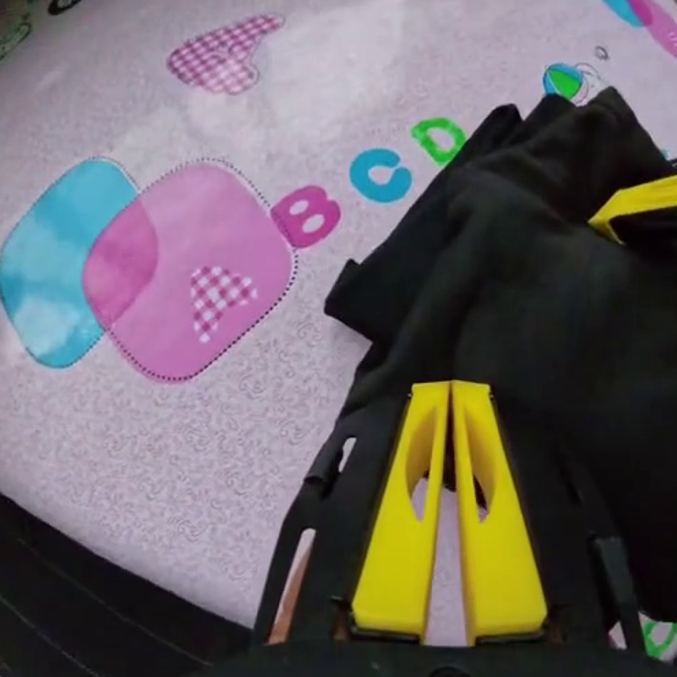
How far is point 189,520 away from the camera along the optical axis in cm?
24.3

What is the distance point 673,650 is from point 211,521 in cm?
56.6

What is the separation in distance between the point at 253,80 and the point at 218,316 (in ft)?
0.61

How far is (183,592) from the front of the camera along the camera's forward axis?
237mm

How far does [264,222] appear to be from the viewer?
0.859 ft

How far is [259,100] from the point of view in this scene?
27.0cm

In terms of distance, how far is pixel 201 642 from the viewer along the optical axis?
189mm

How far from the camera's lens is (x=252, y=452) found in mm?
249

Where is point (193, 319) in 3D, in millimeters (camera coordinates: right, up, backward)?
(-97, 14, -254)

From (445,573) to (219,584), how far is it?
167 mm

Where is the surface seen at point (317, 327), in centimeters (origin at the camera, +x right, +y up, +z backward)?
(-1.4, 0.8, -25.8)

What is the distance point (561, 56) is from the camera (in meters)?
0.30

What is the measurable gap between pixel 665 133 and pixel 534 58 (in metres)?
0.18

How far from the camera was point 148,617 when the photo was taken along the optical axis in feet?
0.63

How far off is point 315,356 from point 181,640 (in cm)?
20.4

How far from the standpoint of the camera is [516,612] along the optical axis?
0.168 ft

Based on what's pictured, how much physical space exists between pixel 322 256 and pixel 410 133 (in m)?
0.12

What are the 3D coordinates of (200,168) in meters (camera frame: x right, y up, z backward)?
(-0.103, 0.121, -0.263)
